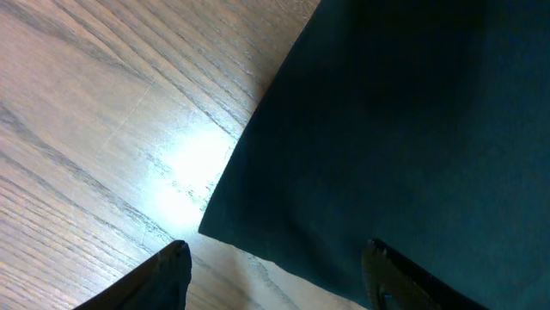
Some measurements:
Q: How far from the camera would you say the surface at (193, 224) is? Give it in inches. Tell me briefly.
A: The depth is 6.4 inches.
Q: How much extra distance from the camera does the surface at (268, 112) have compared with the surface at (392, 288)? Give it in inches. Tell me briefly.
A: My estimate is 2.9 inches.
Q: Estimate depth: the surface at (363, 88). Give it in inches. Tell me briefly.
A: Around 5.7 inches.
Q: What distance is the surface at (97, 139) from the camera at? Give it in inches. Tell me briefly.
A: 5.9 inches.
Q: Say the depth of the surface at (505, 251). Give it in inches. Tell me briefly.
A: 6.7 inches, roughly.
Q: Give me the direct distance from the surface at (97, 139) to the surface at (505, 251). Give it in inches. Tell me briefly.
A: Best guess: 9.8 inches.
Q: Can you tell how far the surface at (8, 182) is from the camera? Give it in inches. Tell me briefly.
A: Roughly 6.2 inches from the viewpoint.
